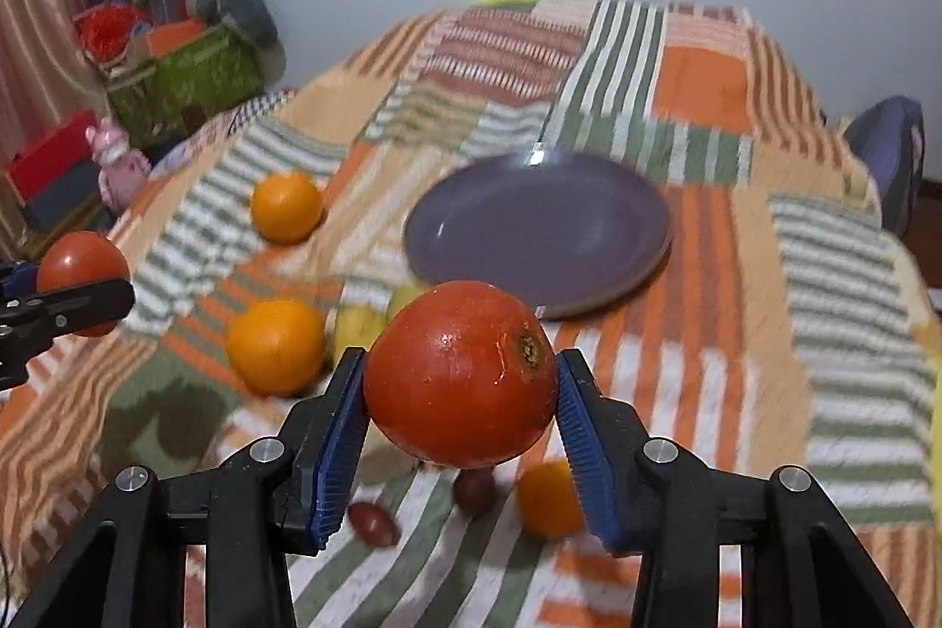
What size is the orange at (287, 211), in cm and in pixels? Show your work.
True size: about 6.6 cm
Edges: (282, 172), (293, 246)
Apparent size = sqrt((293 - 282)^2 + (246 - 172)^2) = 75 px
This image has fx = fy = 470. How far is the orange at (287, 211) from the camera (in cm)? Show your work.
Distance = focal length * true size / apparent size = 470 * 6.6 / 75 = 41.4 cm
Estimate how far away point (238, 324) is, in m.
0.261
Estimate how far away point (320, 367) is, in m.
0.266
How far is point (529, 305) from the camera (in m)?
0.273
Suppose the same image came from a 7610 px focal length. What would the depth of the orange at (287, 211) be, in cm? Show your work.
Distance = focal length * true size / apparent size = 7610 * 6.6 / 75 = 669.7 cm
